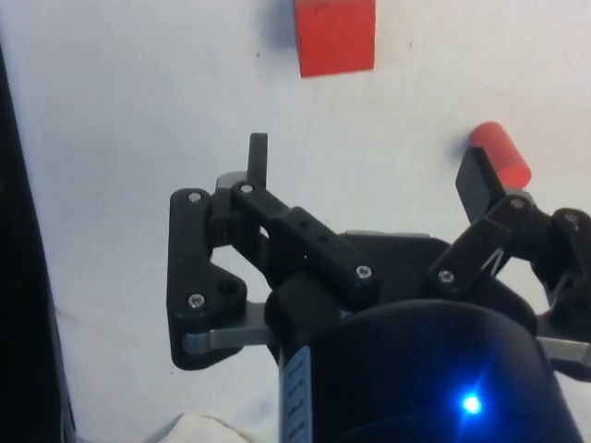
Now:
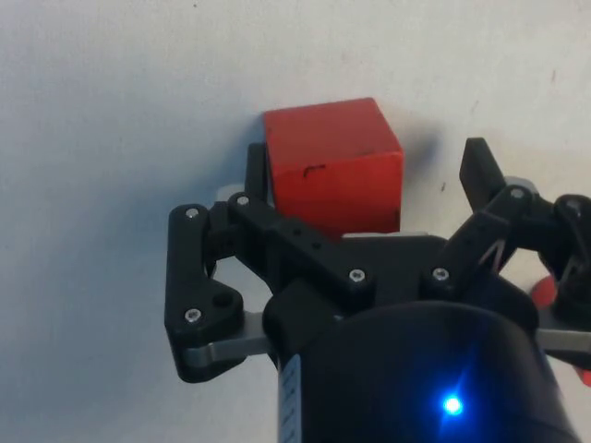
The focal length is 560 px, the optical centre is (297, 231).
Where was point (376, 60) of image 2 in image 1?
out of view
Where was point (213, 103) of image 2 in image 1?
out of view
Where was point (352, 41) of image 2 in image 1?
out of view
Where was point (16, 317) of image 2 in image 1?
[123, 117]
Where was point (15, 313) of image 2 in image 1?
[122, 114]
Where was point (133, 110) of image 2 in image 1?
out of view
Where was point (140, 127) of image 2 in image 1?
out of view
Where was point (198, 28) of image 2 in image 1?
out of view
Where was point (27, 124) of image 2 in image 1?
out of view
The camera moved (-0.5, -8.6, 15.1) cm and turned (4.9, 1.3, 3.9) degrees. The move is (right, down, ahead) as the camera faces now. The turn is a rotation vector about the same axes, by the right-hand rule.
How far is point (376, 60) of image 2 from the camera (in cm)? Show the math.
Match in image 1: out of view, so can't triangulate
Depth by eye: about 23.7 cm
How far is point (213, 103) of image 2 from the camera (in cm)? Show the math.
Match in image 1: out of view, so can't triangulate
Depth by eye: about 24.0 cm
